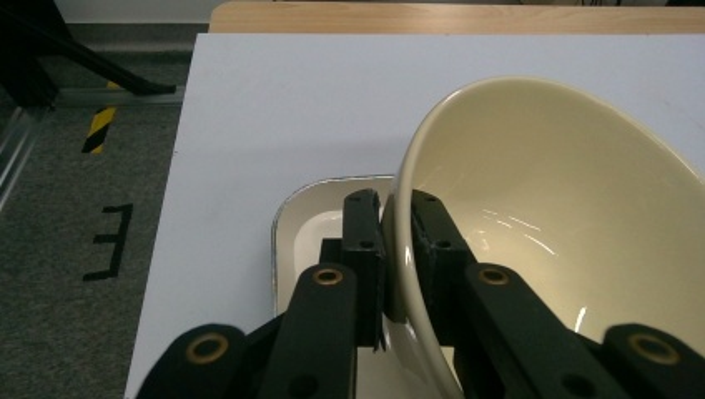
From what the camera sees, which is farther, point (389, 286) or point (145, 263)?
point (145, 263)

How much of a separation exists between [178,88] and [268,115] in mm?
1104

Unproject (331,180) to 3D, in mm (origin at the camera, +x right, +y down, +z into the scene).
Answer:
(-11, -10, 179)

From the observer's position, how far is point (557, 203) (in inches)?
5.79

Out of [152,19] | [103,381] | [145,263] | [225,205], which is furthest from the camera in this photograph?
[152,19]

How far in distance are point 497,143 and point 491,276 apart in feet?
0.26

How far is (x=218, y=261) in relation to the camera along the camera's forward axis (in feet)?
0.56

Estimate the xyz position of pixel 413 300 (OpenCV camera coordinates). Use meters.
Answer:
(0.012, 0.021, 0.074)

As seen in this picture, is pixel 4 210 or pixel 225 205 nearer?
pixel 225 205

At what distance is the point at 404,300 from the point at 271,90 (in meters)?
0.20

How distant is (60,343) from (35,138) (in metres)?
0.63

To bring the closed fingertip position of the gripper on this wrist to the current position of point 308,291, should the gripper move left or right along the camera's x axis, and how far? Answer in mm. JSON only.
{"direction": "left", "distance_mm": 18}

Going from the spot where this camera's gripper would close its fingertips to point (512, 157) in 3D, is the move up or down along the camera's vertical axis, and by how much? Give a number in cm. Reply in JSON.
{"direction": "up", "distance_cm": 2.4}

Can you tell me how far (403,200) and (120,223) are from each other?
984 mm

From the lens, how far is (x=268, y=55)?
268 millimetres

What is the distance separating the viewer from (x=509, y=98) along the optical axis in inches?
4.68

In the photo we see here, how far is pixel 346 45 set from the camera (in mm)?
284

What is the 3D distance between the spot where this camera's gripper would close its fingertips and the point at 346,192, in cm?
7.2

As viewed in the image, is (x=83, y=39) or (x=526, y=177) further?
(x=83, y=39)

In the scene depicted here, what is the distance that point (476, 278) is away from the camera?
6.7 cm

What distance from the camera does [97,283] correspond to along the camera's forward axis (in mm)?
791

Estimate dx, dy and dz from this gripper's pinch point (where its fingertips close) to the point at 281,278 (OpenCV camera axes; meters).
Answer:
(-0.040, 0.026, 0.042)

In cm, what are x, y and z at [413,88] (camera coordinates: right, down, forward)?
(4.3, -7.9, 25.8)

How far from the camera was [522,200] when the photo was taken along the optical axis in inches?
6.15

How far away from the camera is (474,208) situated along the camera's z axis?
6.50 inches

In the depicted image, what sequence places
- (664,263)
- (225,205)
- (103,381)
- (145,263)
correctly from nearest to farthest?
(664,263) → (225,205) → (103,381) → (145,263)

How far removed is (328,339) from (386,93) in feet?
0.73
